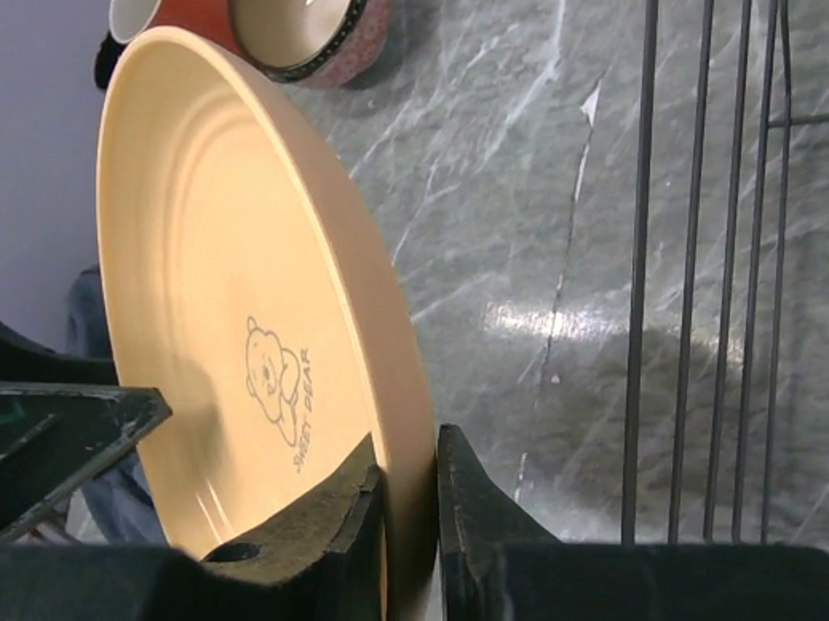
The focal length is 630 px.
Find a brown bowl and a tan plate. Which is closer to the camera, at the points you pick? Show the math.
Brown bowl: pixel (309, 32), depth ≈ 46.7 cm
Tan plate: pixel (256, 304), depth ≈ 19.6 cm
Compare the depths: 19.6 < 46.7
Closer to the camera: tan plate
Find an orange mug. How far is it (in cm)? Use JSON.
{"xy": [195, 5], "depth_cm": 48.0}
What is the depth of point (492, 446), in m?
0.374
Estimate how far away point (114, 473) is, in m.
0.543
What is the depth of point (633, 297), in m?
0.330
